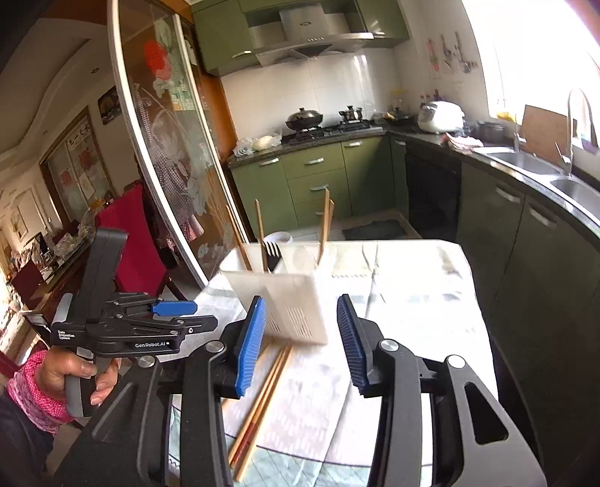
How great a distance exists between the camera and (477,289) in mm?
872

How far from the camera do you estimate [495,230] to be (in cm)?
67.7

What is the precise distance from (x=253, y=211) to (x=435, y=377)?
1913 mm

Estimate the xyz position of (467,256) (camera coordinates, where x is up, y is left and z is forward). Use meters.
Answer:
(-0.043, -0.852, 0.939)

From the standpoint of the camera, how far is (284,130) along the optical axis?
1997 mm

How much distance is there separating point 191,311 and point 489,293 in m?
1.14

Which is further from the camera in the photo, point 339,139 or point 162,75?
point 339,139

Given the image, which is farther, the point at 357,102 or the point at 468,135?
the point at 357,102

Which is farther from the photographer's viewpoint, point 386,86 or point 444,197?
point 386,86

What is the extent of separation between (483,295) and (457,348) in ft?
2.82

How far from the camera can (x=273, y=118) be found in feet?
6.34

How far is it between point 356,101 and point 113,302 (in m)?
2.34

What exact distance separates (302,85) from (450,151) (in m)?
1.56

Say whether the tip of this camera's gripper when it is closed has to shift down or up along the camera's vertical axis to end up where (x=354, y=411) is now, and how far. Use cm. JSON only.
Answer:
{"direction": "down", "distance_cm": 17.6}

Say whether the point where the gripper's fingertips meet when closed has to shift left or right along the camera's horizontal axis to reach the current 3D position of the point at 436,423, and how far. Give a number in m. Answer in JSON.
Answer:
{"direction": "right", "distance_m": 0.047}

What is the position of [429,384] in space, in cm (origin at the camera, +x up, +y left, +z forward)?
(-5.0, -4.8, 6.3)

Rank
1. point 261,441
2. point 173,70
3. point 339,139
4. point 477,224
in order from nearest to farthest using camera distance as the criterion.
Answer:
point 261,441
point 477,224
point 173,70
point 339,139

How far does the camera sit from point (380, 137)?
154.5cm

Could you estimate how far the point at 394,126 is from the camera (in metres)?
1.56

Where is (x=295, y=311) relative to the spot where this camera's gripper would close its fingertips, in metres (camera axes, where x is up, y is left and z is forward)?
(-0.049, 0.004, 0.173)

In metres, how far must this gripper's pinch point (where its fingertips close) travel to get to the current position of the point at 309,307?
0.16

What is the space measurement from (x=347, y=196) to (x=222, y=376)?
1.88 meters

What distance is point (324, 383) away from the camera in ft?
0.94

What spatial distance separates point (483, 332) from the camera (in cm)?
25.7

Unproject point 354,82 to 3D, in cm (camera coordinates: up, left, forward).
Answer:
(157.3, -54.3, 175.2)

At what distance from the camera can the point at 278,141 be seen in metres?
1.82

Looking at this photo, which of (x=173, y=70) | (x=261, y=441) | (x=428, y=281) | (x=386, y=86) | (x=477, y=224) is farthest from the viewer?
(x=386, y=86)
